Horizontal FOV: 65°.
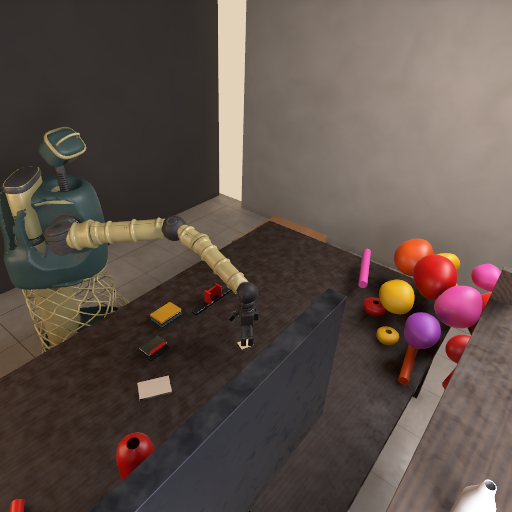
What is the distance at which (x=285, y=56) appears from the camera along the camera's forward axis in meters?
3.392

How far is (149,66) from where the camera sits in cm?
335.3

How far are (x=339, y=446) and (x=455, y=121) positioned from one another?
2.392 meters

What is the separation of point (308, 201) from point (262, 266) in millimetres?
1763

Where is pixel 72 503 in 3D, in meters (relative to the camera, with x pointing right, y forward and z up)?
(-0.544, 1.195, -0.733)

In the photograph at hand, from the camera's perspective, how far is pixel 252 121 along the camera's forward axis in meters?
3.886

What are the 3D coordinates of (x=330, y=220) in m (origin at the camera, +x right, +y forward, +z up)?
(0.701, 3.794, 0.334)

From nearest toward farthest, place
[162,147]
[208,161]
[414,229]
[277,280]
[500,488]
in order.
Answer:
[500,488], [277,280], [414,229], [162,147], [208,161]

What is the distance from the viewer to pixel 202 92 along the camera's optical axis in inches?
154.20

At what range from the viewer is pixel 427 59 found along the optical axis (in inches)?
108.18

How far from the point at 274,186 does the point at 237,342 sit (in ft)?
8.328

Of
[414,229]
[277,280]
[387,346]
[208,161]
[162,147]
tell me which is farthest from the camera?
[208,161]

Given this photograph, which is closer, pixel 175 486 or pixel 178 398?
pixel 175 486

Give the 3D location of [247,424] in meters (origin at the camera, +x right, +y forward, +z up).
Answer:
(-0.016, 0.759, -0.317)

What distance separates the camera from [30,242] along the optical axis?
75.39 inches

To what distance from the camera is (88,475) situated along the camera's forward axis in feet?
4.148

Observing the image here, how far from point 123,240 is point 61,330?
2.680 feet

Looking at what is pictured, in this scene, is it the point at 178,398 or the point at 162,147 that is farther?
the point at 162,147

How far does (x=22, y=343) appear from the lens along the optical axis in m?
2.666

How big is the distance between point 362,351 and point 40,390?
1.300 m

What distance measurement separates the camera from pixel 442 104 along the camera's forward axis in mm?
2804

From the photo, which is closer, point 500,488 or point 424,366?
point 500,488

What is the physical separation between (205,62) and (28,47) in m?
1.632
